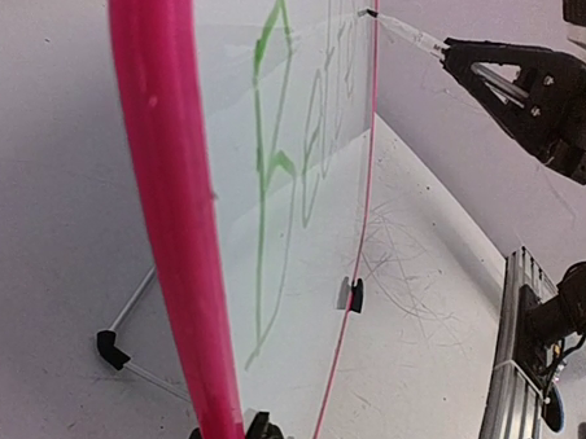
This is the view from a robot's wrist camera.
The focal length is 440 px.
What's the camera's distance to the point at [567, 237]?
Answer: 27.0 inches
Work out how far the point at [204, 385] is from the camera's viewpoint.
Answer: 2.4 inches
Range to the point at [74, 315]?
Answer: 9.6 inches
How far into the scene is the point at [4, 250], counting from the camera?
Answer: 9.3 inches
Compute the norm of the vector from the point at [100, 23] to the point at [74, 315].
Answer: 13.9 inches
